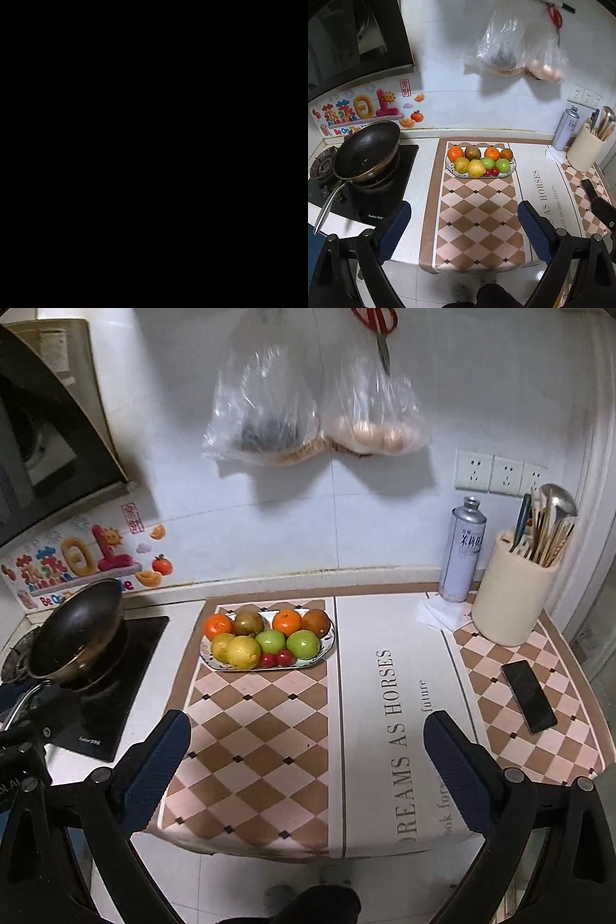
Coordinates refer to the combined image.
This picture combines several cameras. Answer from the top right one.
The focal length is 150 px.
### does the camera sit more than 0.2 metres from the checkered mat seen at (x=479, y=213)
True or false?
True.

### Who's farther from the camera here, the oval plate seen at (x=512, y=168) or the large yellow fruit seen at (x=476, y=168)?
My answer is the oval plate.

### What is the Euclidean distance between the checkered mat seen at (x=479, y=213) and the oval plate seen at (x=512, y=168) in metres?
That's roughly 0.221 metres.

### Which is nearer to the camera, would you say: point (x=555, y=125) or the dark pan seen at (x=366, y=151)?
the dark pan seen at (x=366, y=151)

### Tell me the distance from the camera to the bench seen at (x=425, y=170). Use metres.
It's about 0.561 metres away.

